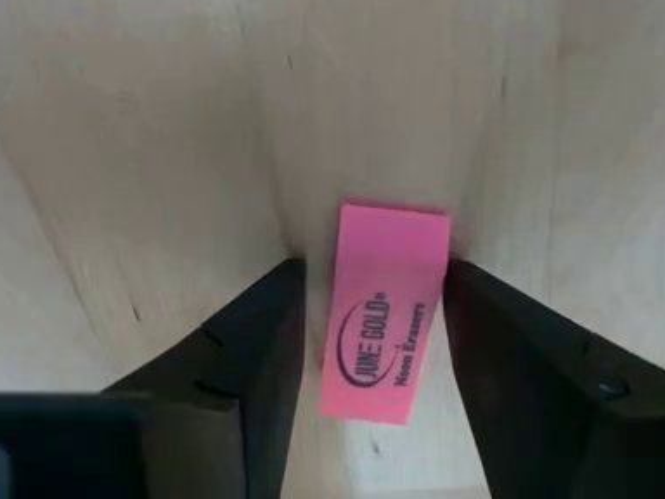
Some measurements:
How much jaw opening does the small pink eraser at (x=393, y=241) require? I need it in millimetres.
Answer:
18 millimetres
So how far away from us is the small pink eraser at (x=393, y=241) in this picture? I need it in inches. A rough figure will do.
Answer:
4 inches
